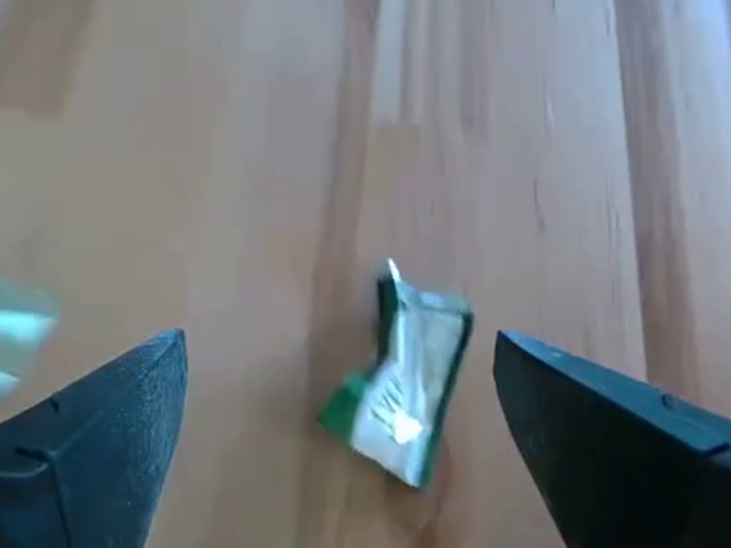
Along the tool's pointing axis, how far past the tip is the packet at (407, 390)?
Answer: 0.021 m.
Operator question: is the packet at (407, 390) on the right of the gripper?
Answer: Yes.
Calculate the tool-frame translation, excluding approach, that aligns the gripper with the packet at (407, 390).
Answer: Right: 0.019 m / down: 0.024 m.
